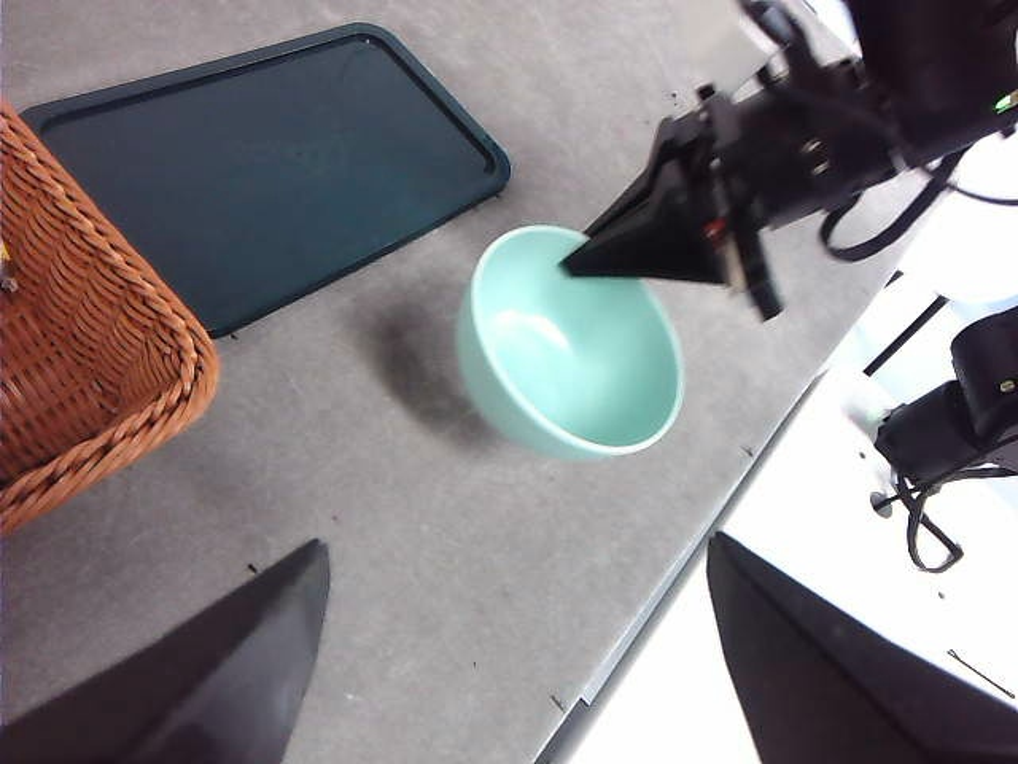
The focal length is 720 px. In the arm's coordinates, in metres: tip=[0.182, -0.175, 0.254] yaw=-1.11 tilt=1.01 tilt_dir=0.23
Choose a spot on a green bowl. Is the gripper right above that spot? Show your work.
Green bowl: pixel (570, 362)
Where the gripper would land: (333, 757)
Gap right in the image ≈ 0.100 m
Gap up in the image ≈ 0.205 m
Image right, in the arm's axes = (cos(yaw), sin(yaw)) = (cos(-1.11), sin(-1.11)) = (0.445, -0.896)
Image up, in the arm's axes = (-sin(yaw), cos(yaw)) = (0.896, 0.445)
Move = gap right * image right + gap up * image up = 0.100 * (0.445, -0.896) + 0.205 * (0.896, 0.445) = (0.228, 0.002) m
Target = tip + move = (0.182, -0.175) + (0.228, 0.002) = (0.410, -0.173) m
Length of the move = sqrt(0.228^2 + 0.002^2) = 0.228 m
Lined up (within 0.02 m)? 0.228 >= 0.02, so no
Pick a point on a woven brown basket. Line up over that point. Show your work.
Woven brown basket: pixel (107, 362)
Where the gripper would land: (333, 757)
Gap right in the image ≈ -0.127 m
Gap up in the image ≈ 0.148 m
Image right, in the arm's axes = (cos(yaw), sin(yaw)) = (cos(-1.11), sin(-1.11)) = (0.445, -0.896)
Image up, in the arm's axes = (-sin(yaw), cos(yaw)) = (0.896, 0.445)
Move = gap right * image right + gap up * image up = -0.127 * (0.445, -0.896) + 0.148 * (0.896, 0.445) = (0.076, 0.180) m
Target = tip + move = (0.182, -0.175) + (0.076, 0.180) = (0.258, 0.005) m
Length of the move = sqrt(0.076^2 + 0.180^2) = 0.195 m
Lined up before moving (within 0.02 m)? 0.195 >= 0.02, so no
